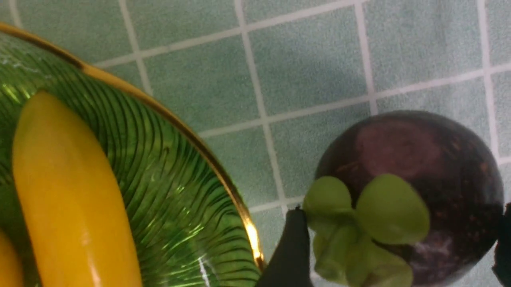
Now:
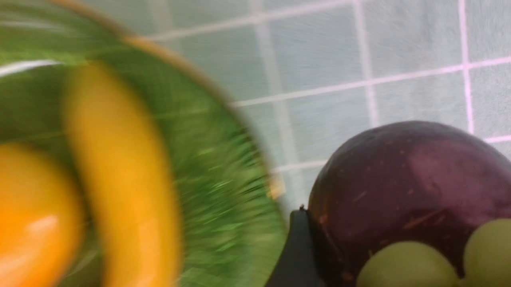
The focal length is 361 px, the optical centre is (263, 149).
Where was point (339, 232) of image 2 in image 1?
moved
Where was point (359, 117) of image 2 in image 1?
hidden
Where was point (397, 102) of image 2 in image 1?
hidden
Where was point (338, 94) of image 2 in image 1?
[337, 112]
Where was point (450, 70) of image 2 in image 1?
[469, 77]
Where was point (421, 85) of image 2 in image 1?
[435, 96]
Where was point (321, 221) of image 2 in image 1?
on the gripper
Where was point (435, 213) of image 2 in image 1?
moved
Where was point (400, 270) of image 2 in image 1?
out of view
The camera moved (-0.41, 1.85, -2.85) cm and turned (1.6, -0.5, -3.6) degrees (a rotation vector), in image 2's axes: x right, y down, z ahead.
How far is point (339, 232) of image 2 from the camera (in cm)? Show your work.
Match in image 1: it moved, so can't triangulate
Depth by eye ≈ 9.2 cm
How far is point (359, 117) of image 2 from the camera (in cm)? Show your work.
Match in image 1: hidden, so can't triangulate
Depth by eye ≈ 18.6 cm
